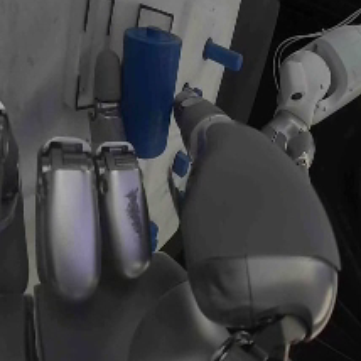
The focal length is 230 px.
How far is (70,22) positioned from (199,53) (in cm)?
15.9

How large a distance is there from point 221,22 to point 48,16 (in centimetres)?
22.7

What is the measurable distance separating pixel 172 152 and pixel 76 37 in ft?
0.603

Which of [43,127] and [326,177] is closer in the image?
[43,127]

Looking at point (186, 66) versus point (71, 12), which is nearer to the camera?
point (71, 12)

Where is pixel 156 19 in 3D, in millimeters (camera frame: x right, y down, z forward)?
(-15, -85, 132)

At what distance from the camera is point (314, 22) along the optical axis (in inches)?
41.27

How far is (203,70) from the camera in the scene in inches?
9.99

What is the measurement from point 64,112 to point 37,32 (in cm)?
4.5

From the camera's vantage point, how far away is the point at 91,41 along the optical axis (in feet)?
0.348

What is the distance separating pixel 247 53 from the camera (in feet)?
1.358

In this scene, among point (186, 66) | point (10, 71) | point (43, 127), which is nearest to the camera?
point (10, 71)

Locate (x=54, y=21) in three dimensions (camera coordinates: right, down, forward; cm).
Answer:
(-6.5, -6.4, 9.2)

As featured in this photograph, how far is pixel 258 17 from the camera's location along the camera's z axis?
0.405 m

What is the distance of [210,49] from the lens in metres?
0.229

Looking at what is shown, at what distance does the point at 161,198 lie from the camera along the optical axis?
1.040 ft

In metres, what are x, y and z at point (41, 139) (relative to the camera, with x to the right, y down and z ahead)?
(-0.084, -0.017, 0.119)

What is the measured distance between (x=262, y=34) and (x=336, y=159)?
0.681 meters

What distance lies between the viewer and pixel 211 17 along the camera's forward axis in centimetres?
22.1

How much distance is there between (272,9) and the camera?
0.486 meters

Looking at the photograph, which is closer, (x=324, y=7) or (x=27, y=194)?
(x=27, y=194)

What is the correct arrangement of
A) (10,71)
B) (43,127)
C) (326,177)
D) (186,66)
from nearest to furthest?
(10,71) < (43,127) < (186,66) < (326,177)
